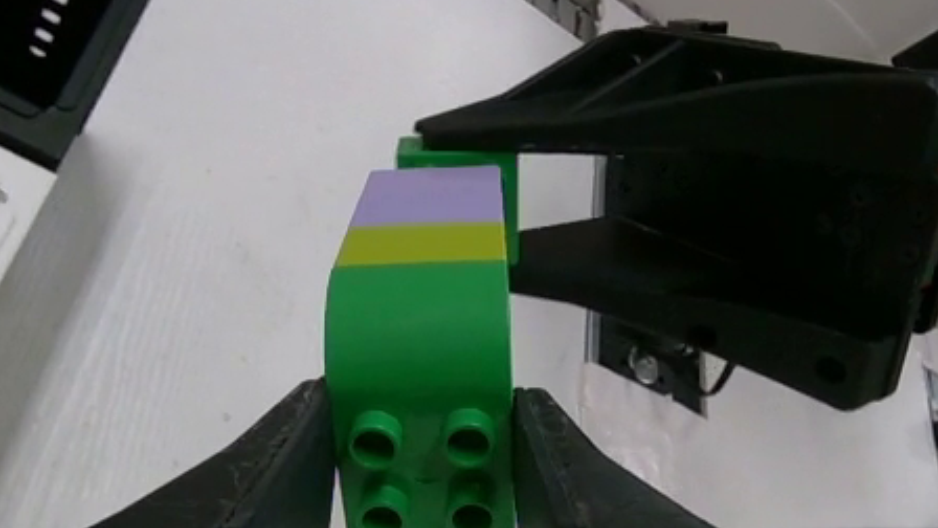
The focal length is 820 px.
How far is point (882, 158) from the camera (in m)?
0.180
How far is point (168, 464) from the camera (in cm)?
38.6
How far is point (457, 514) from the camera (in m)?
0.147
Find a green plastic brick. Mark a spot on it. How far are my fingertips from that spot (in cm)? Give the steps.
Where the fingertips would meet: pixel (421, 402), depth ≈ 14.9 cm
Green plastic brick: pixel (417, 332), depth ≈ 13.8 cm
Ahead = object depth − fingertip depth = 13.8 − 14.9 = -1.1 cm
Right of the fingertips ≈ 0.0 cm
Down from the fingertips ≈ -1.3 cm
Straight-line distance = √(ahead² + right² + down²) = √((-1.1)² + 0.0² + (-1.3)²) = 1.7 cm
